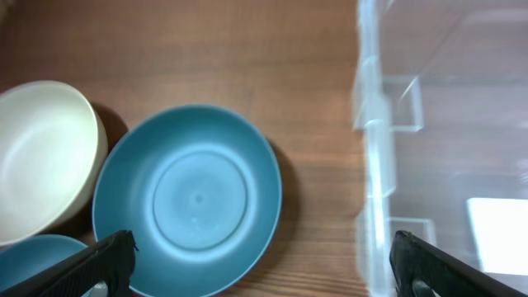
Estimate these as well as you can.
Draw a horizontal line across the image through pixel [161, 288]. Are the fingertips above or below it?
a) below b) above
b) above
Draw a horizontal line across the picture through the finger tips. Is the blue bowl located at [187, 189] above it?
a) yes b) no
a) yes
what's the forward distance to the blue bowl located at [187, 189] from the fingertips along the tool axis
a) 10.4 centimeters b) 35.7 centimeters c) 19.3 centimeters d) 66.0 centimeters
c) 19.3 centimeters
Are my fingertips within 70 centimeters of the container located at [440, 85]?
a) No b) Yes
b) Yes
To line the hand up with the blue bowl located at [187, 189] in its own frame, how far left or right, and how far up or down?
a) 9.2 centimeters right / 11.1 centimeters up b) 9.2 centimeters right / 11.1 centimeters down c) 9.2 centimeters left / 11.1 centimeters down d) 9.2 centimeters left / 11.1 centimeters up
c) 9.2 centimeters left / 11.1 centimeters down
